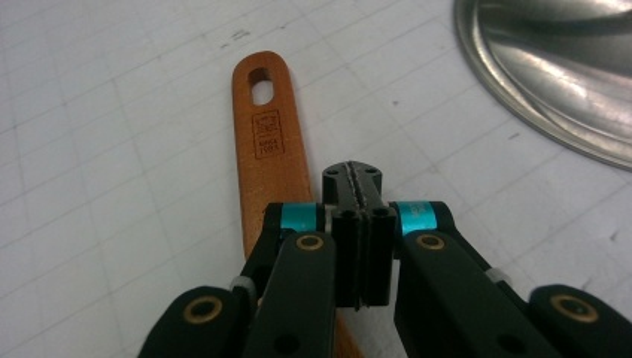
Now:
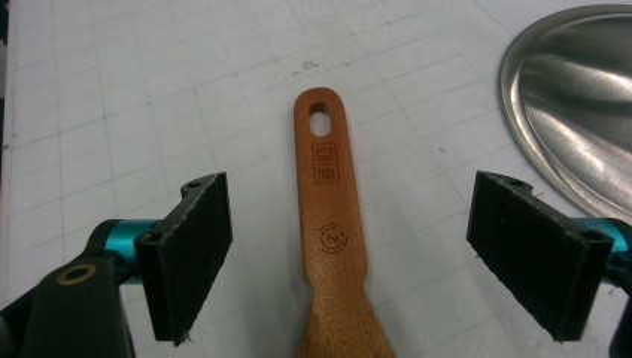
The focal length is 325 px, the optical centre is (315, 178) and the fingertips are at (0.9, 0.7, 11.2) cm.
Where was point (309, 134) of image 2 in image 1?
[248, 105]
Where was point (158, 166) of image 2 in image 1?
[75, 171]
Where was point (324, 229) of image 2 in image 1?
[267, 209]
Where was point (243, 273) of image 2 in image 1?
[173, 279]
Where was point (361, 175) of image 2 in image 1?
[311, 143]
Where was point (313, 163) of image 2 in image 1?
[254, 136]
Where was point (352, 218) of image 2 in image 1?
[300, 193]
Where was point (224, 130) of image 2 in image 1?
[148, 120]
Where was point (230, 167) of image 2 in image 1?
[155, 160]
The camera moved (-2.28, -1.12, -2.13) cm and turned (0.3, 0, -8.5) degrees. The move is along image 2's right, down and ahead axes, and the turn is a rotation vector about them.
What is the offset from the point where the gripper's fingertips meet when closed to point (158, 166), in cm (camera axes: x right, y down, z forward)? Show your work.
Match in image 1: (75, 171)
Lens distortion: small
Corrected for the turn = (75, 171) rotated by (-0.3, 0, 8.5) degrees = (79, 137)
Disparity in x = 79 - 158 = -79 px
Pixels from centre = 79 - 315 = -236 px
Depth = (focal length × move right - pixels from centre × move ahead) / disparity = (325 × (-2.28) - (-236) × (-2.13)) / (-79) = (-741 - 502.68) / (-79) = -1243.68 / (-79) = 15.7 cm
Right of the camera = (x - centre x) × depth / focal length = (158 - 315) × 15.7 / 325 = -7.6 cm
Down from the camera = (y - centre y) × depth / focal length = (166 - 178) × 15.7 / 325 = -0.6 cm
From the fingertips = (right, down, depth) - fingertips = (-7.6, -0.6, 15.7) - (0.9, 0.7, 11.2) = (-8.5, -1.3, 4.5) cm
If I closed now, would that point be between the fingertips? no
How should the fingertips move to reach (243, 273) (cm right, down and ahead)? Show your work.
Match in image 1: (173, 279)
Lens distortion: small
Corrected for the turn = (173, 279) rotated by (-0.3, 0, 8.5) degrees = (159, 259)
Disparity in x = 159 - 243 = -84 px
Pixels from centre = 159 - 315 = -156 px
Depth = (focal length × move right - pixels from centre × move ahead) / disparity = (325 × (-2.28) - (-156) × (-2.13)) / (-84) = (-741 - 332.28) / (-84) = -1073.28 / (-84) = 12.8 cm
Right of the camera = (x - centre x) × depth / focal length = (243 - 315) × 12.8 / 325 = -2.8 cm
Down from the camera = (y - centre y) × depth / focal length = (273 - 178) × 12.8 / 325 = 3.7 cm
From the fingertips = (right, down, depth) - fingertips = (-2.8, 3.7, 12.8) - (0.9, 0.7, 11.2) = (-3.7, 3.0, 1.6) cm
If I closed now, would that point be between the fingertips? no
